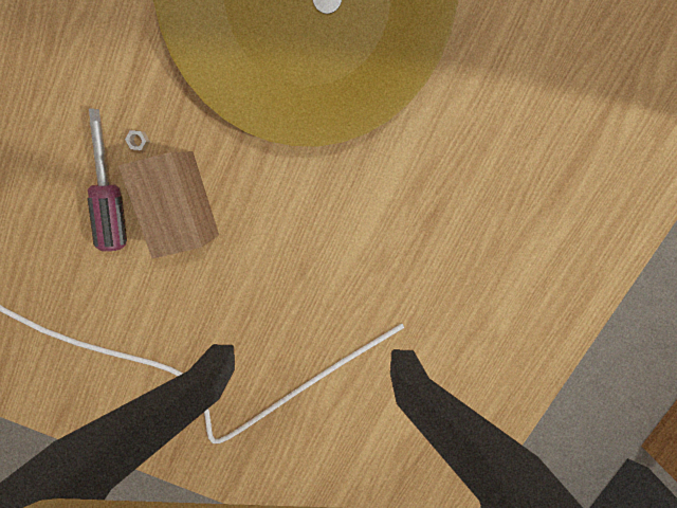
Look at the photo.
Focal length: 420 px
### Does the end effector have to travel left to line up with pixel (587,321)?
no

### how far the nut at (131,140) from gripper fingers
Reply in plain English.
The nut at (131,140) sits 31.1 cm from the gripper's fingertips.

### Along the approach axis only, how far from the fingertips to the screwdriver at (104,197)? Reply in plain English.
The axial distance from the jaws to the screwdriver at (104,197) is 22.0 cm.

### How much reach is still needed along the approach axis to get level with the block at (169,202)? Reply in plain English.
Ignoring sideways offset, the block at (169,202) is ahead of the fingertips along the gripper's pointing direction by 19.5 cm.

